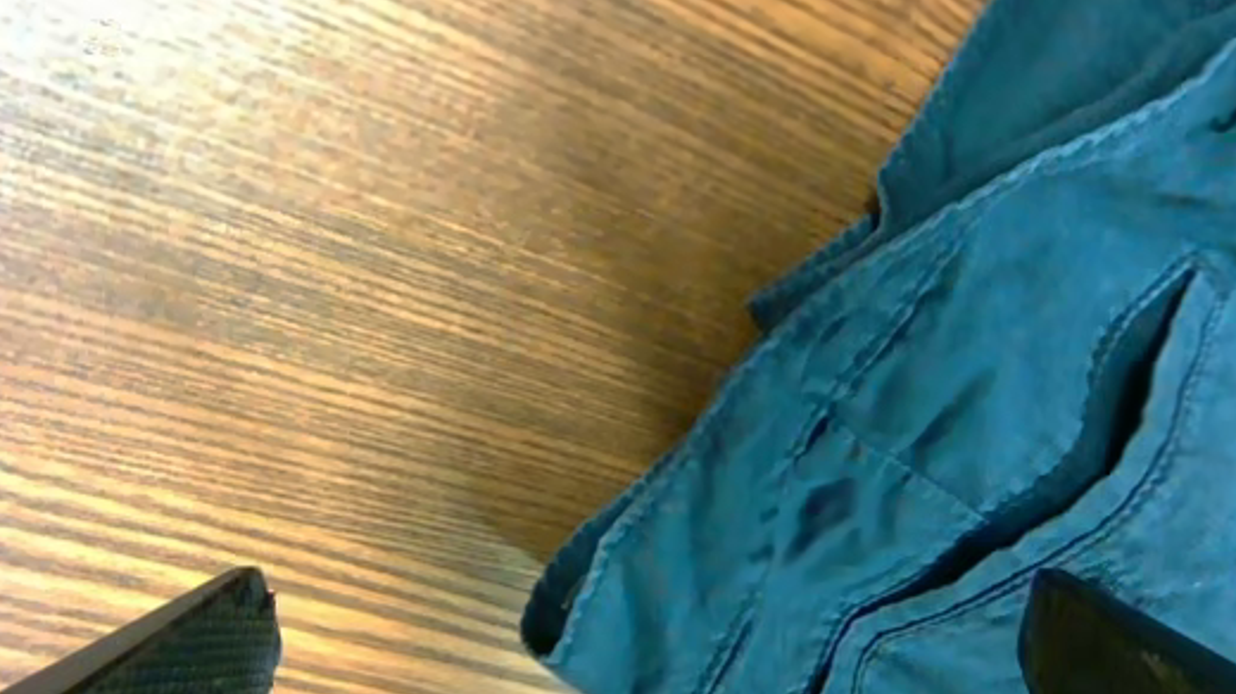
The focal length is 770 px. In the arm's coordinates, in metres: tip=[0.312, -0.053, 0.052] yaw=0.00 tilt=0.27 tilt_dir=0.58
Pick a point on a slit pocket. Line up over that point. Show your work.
Slit pocket: pixel (1142, 390)
Spot straight below the gripper: (577, 403)
Error right in the image ≈ 0.143 m
Error up in the image ≈ -0.009 m
Image right, in the arm's axes = (cos(yaw), sin(yaw)) = (cos(0.00), sin(0.00)) = (1.000, 0.000)
Image up, in the arm's axes = (-sin(yaw), cos(yaw)) = (0.000, 1.000)
Move = error right × image right + error up × image up = 0.143 × (1.000, 0.000) + (-0.009) × (0.000, 1.000) = (0.143, -0.009) m
New position = tip + move = (0.312, -0.053) + (0.143, -0.009) = (0.455, -0.062) m
Length of the move = √(0.143² + (-0.009)²) = 0.143 m
Already lined up (within 0.02 m)? 0.143 ≥ 0.02, so no
